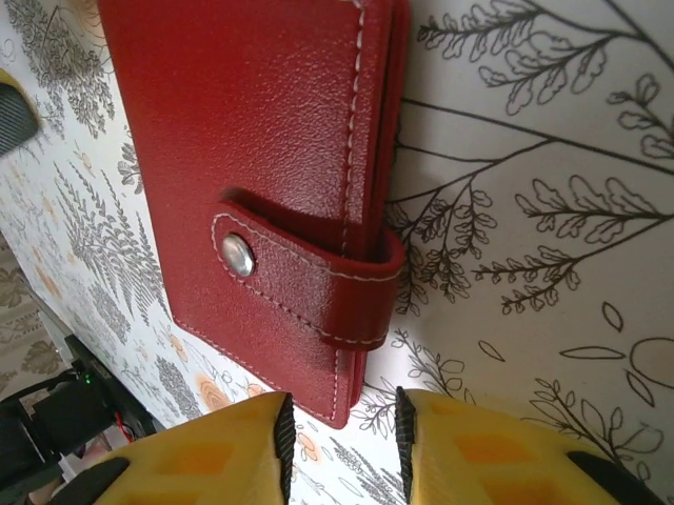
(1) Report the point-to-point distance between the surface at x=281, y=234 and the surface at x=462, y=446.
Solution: 0.049 m
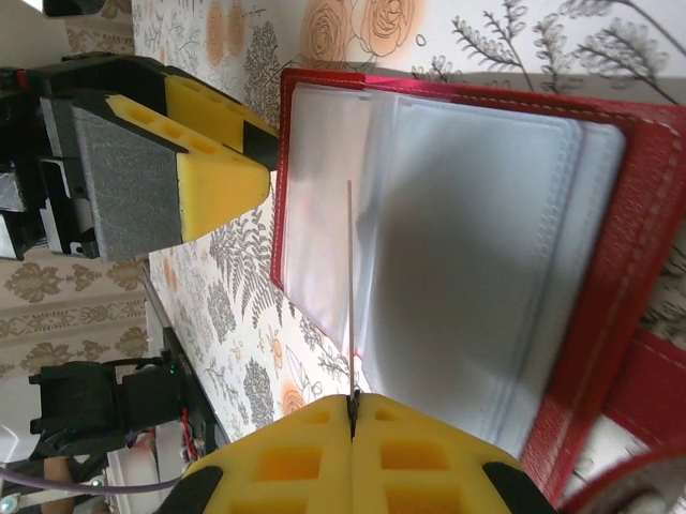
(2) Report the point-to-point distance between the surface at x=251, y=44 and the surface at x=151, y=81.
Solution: 0.066 m
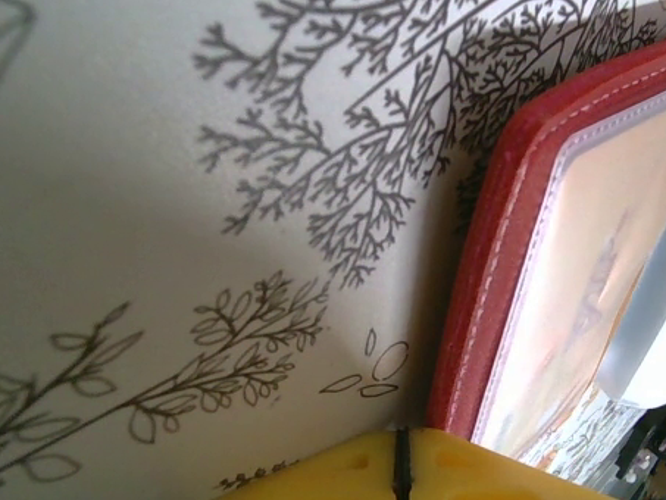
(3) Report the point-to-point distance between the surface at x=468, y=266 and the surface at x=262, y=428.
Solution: 0.032 m
